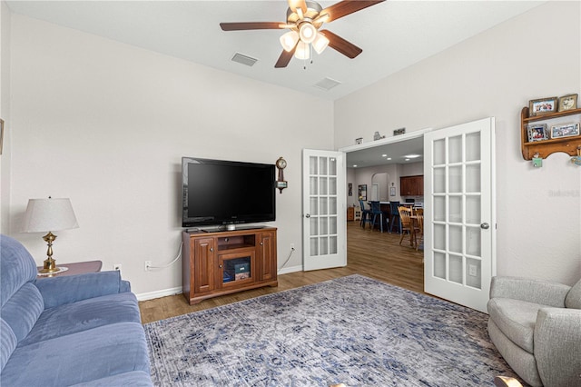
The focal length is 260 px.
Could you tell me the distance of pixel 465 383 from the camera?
163cm

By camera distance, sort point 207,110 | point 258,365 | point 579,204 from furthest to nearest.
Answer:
point 207,110, point 579,204, point 258,365

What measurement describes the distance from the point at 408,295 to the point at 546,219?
155 cm

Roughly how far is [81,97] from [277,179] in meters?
2.54

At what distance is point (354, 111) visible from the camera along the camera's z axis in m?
4.38

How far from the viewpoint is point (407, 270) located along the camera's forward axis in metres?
4.24

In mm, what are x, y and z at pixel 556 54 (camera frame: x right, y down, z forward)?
(2379, -1244, 2324)

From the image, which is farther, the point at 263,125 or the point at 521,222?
the point at 263,125

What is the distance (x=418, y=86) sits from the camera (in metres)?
3.43

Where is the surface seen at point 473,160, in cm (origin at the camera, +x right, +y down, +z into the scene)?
(198, -36, 282)

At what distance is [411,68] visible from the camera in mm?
3502

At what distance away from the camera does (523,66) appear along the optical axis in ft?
8.25

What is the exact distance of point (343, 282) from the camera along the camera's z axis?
3.65m

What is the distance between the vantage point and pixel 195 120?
344 centimetres

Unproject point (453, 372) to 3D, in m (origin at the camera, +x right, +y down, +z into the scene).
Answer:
(1.09, 1.20, 1.75)

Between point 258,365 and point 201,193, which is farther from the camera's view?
point 201,193

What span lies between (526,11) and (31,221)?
4746mm

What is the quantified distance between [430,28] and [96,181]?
3909 mm

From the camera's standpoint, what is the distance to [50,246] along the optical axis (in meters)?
2.23

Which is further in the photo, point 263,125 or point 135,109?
point 263,125

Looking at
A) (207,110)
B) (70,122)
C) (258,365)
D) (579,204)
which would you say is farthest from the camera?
(207,110)

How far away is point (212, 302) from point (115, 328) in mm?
1658

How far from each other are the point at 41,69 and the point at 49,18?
503mm
